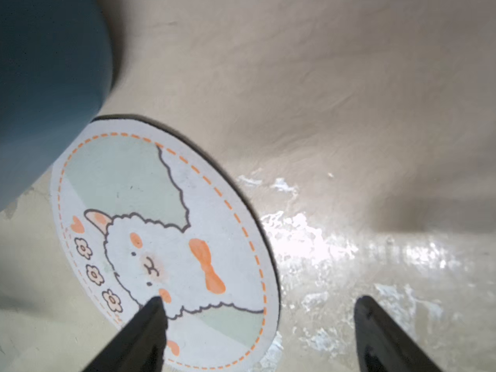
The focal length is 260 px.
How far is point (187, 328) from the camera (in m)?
0.190
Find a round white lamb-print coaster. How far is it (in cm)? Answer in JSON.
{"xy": [159, 233], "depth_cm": 16.9}
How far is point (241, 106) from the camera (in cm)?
12.1
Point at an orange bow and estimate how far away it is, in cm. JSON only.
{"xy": [214, 283], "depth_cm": 16.4}
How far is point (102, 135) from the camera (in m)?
0.160
